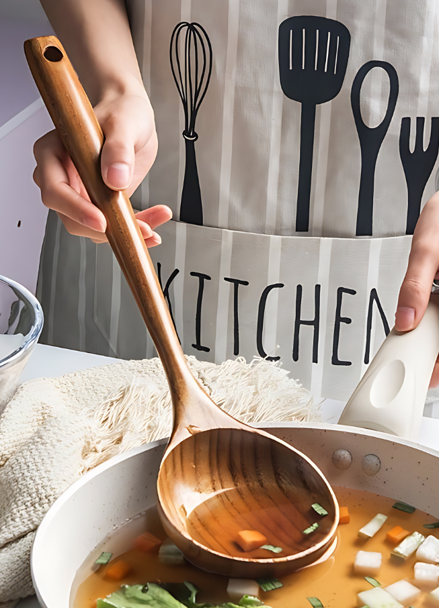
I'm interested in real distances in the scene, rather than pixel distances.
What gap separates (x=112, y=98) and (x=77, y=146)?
22 centimetres

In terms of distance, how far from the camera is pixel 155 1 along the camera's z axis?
0.81 meters

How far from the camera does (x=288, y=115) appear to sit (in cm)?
80

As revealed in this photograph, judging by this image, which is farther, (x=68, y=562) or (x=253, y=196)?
(x=253, y=196)

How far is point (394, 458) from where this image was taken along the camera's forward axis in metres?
0.46

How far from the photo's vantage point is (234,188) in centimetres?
84

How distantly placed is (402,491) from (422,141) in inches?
19.7

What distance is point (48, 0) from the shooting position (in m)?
0.83

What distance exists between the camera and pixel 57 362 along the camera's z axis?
72 cm

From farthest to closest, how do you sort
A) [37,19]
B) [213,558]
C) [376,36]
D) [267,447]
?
[37,19] → [376,36] → [267,447] → [213,558]

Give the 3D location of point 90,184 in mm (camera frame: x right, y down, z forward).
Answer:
(-104, -96, 502)

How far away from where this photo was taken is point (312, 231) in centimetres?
84

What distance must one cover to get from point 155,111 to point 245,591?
65cm

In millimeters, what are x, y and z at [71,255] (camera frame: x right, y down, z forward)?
(-241, -80, 1014)

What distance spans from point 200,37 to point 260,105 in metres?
0.12

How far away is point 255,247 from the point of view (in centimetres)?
83

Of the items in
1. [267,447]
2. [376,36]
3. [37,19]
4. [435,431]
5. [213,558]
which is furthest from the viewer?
[37,19]

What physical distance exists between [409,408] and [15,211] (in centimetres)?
150

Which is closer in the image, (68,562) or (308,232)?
(68,562)

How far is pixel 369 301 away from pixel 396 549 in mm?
463

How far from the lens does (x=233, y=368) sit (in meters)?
0.63

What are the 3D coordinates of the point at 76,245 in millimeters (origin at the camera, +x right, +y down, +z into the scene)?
(-231, -95, 1002)
